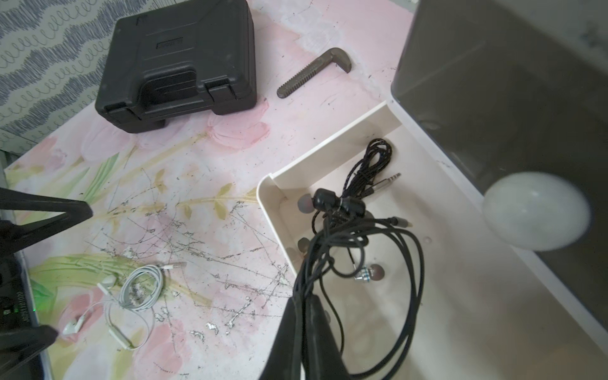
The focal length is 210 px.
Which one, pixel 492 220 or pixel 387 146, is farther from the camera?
pixel 387 146

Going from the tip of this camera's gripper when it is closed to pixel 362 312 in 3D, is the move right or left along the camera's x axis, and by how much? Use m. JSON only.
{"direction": "right", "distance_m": 0.048}

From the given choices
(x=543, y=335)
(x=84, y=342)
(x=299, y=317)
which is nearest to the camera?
(x=299, y=317)

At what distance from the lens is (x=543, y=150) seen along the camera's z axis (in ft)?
0.26

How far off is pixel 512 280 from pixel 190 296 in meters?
0.32

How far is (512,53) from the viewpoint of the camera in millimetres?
74

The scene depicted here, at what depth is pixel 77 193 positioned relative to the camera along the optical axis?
34.5cm

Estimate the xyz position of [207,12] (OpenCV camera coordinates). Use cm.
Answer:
(-14.7, -25.4, 33.4)

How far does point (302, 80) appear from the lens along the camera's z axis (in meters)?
0.34

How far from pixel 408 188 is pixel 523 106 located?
115mm

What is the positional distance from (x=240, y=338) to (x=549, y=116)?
29.8 cm

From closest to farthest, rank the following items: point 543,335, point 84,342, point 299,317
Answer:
point 299,317
point 543,335
point 84,342

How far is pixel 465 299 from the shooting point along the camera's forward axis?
159 millimetres

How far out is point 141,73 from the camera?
12.39 inches

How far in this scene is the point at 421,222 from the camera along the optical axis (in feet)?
0.59

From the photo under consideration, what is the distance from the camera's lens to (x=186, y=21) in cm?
33.6

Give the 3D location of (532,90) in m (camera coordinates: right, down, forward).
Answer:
(0.081, -0.031, 0.074)

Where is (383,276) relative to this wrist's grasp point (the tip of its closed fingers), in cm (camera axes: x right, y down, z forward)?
(6.4, 1.6, 7.2)

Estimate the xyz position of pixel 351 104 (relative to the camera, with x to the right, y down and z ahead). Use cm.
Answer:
(7.5, -11.4, 32.0)

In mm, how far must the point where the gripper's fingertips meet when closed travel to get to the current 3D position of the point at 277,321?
180

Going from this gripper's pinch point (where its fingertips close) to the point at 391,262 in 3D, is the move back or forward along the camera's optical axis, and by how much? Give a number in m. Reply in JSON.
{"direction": "forward", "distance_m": 0.080}

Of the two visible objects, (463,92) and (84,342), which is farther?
(84,342)

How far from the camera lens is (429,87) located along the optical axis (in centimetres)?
11.3

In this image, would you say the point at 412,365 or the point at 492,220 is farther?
the point at 412,365

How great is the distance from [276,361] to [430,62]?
13.3 cm

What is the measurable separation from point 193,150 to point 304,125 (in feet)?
0.59

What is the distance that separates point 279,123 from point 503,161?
27.5cm
